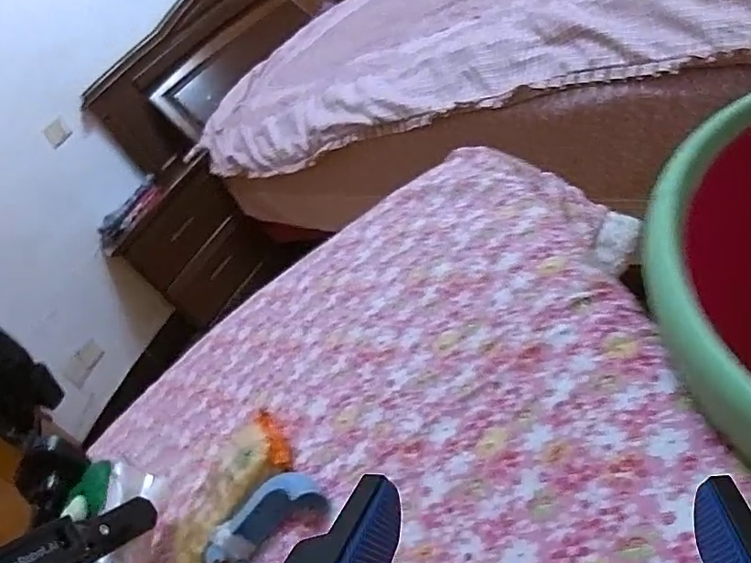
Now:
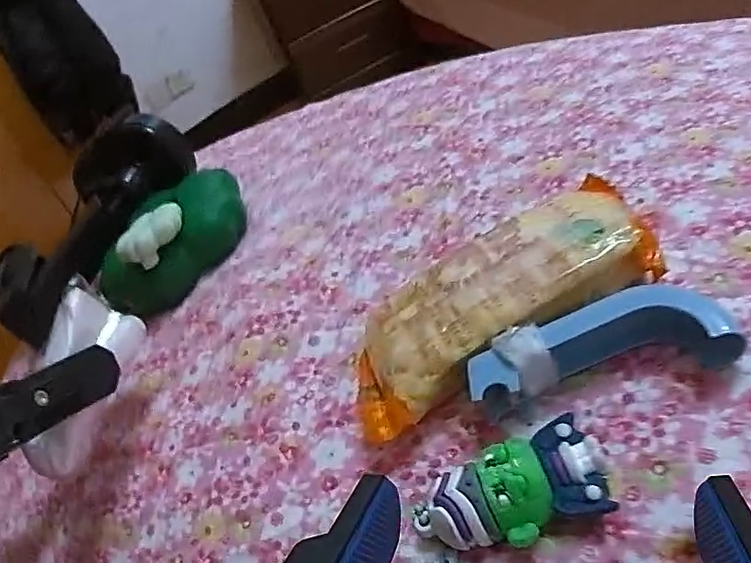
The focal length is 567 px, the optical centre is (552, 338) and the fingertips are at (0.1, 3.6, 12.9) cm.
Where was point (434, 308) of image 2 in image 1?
[191, 527]
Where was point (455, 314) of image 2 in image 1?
[197, 527]
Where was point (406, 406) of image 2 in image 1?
out of view
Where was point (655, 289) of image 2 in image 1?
[273, 480]
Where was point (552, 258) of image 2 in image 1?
[229, 480]
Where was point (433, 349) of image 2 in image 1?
[191, 549]
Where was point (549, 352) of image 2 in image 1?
[234, 534]
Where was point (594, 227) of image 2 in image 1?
[246, 452]
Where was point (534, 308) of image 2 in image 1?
[227, 512]
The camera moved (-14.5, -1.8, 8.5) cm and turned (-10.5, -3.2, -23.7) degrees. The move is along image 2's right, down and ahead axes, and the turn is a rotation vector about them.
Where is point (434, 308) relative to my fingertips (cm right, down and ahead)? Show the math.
Same point in image 1: (191, 527)
Lens distortion: too large to triangulate
Depth ~ 15.9 cm
Right of the camera = (x - centre x) * depth / focal length = (434 - 552) * 15.9 / 567 = -3.3 cm
Down from the camera = (y - centre y) * depth / focal length = (308 - 338) * 15.9 / 567 = -0.8 cm
From the fingertips = (right, down, depth) - fingertips = (-3.3, -0.8, 15.9) - (0.1, 3.6, 12.9) = (-3.4, -4.4, 3.0) cm
Between the fingers? no
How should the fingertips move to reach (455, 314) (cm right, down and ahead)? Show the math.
Same point in image 1: (197, 527)
Lens distortion: too large to triangulate
Depth ~ 15.5 cm
Right of the camera = (x - centre x) * depth / focal length = (455 - 552) * 15.5 / 567 = -2.7 cm
Down from the camera = (y - centre y) * depth / focal length = (314 - 338) * 15.5 / 567 = -0.7 cm
From the fingertips = (right, down, depth) - fingertips = (-2.7, -0.7, 15.5) - (0.1, 3.6, 12.9) = (-2.8, -4.3, 2.6) cm
Between the fingers? no
